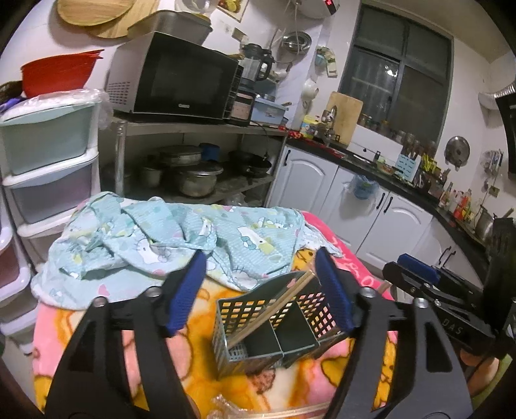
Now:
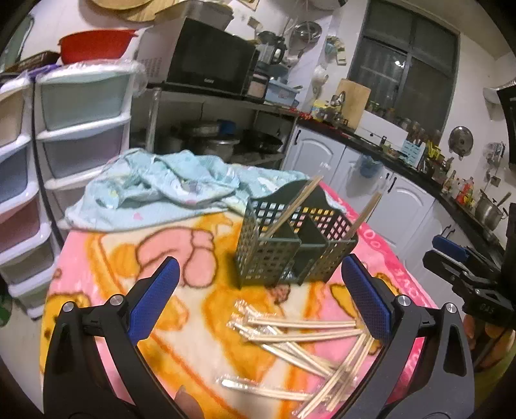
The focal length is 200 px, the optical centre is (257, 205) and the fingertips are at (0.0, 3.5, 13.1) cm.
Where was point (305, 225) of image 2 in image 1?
[289, 316]
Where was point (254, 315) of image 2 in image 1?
[234, 412]
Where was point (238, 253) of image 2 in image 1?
[214, 341]
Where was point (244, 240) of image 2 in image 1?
[218, 335]
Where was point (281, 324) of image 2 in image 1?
[263, 417]
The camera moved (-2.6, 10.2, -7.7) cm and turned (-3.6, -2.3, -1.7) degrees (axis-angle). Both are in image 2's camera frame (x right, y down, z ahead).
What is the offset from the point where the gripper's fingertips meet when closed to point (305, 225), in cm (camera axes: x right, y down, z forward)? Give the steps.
In image 1: (289, 316)
Lens distortion: too large to triangulate
Depth ~ 32.7 cm
Right of the camera ~ 8.1 cm
Down from the camera ~ 3.4 cm
Offset = (right, down, depth) - fingertips = (8.1, 3.4, 32.7) - (0.0, 3.5, 13.1) = (8.1, -0.1, 19.6) cm
If I closed now, would that point be between the fingertips? no
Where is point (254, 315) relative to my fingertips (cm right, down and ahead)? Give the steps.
In image 1: (234, 412)
Lens distortion: too large to triangulate
Depth ~ 23.8 cm
Right of the camera ~ -0.4 cm
Down from the camera ~ 14.8 cm
Offset = (right, down, depth) - fingertips = (-0.4, 14.8, 23.8) - (0.0, 3.5, 13.1) = (-0.4, 11.3, 10.7) cm
If I closed now, would that point be between the fingertips? no
